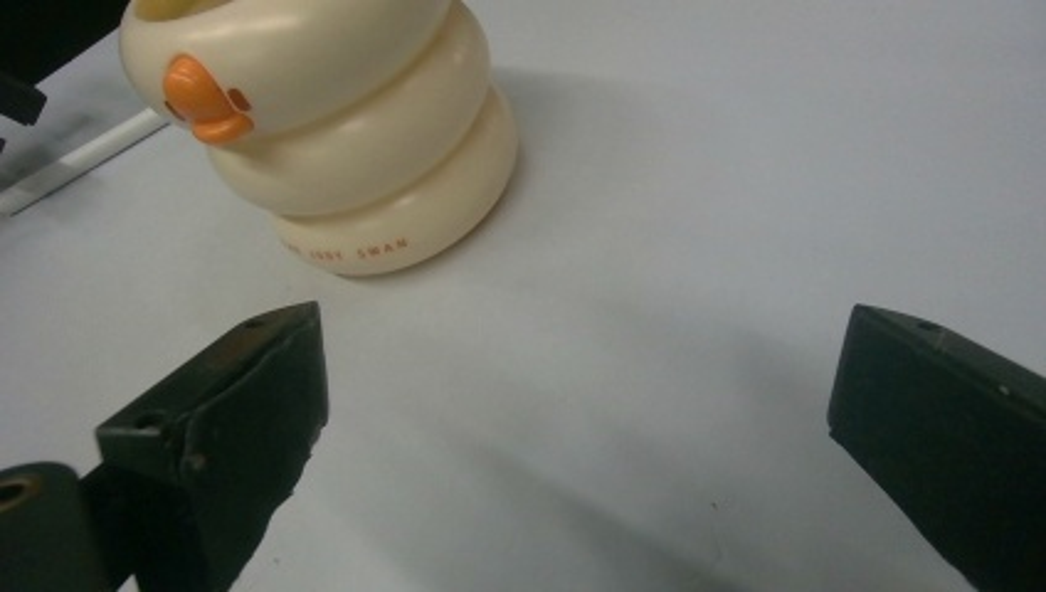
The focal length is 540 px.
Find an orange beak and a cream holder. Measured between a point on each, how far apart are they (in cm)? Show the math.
Orange beak: at (198, 102), depth ≈ 13.1 cm
Cream holder: at (344, 107), depth ≈ 14.6 cm
Gap in the image plane ≈ 3.1 cm
Depth gap = 14.6 - 13.1 = 1.5 cm
Total distance = √(gap in the image plane² + depth gap²) = √(3.1² + 1.5²) = 3.4 cm
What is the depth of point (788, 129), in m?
0.187
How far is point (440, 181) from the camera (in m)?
0.175
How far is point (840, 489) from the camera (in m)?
0.121
